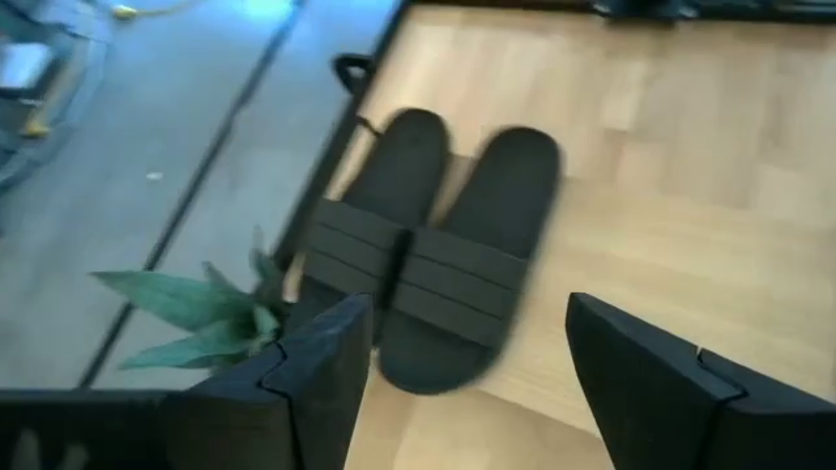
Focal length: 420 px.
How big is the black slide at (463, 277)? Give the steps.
True size ≈ 23.0 cm
Edge pixels: (425, 393), (512, 128)
Apparent size = √((512 - 425)² + (393 - 128)²) = 279 px
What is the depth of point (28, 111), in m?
2.49
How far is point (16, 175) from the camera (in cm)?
231.8
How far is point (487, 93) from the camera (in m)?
0.62
